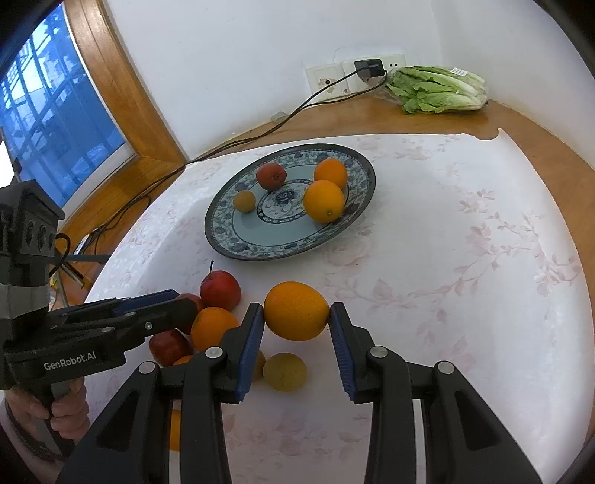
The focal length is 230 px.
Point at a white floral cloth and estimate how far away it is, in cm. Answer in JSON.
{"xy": [459, 264], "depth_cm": 13.1}
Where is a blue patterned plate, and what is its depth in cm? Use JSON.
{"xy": [275, 231], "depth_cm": 20.5}
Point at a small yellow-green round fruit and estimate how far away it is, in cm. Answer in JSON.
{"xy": [283, 372], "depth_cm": 11.3}
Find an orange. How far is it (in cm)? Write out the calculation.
Position in the image: (296, 311)
Opposite edges: (264, 302), (326, 320)
Size in pixels = √((326 - 264)² + (320 - 302)²) = 65 px
Actual size ≈ 3.4 cm
Depth = focal length · actual size / size in pixels = 230 · 3.4 / 65 = 12.0 cm
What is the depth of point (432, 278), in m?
0.134
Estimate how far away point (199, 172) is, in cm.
38.5
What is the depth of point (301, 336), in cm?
11.3
